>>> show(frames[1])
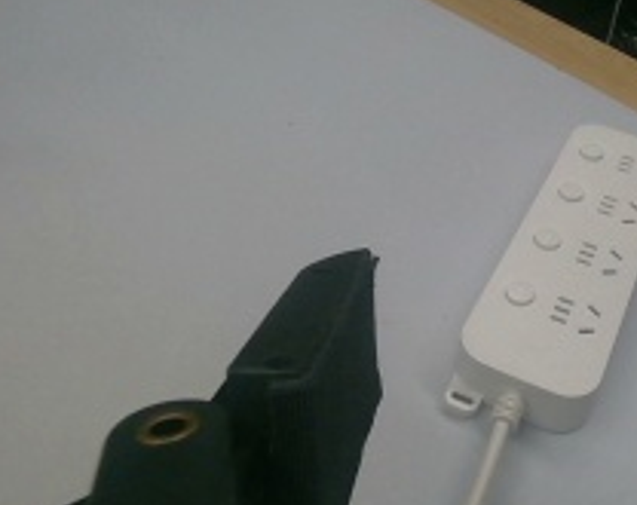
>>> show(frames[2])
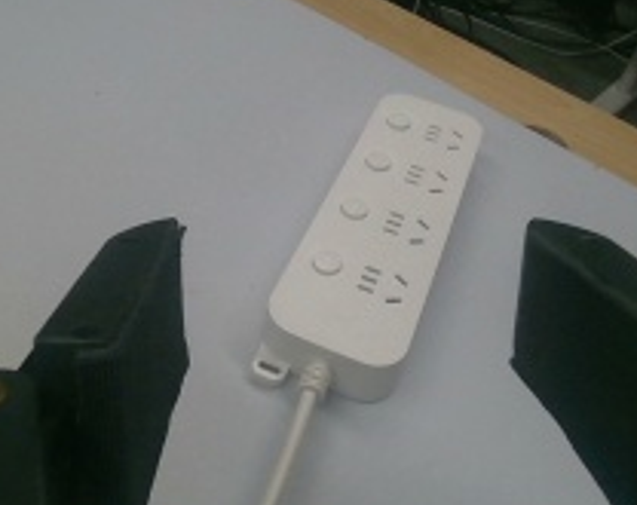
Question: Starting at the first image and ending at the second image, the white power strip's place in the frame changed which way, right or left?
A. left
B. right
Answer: A

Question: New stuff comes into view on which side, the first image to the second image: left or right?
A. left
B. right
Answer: B

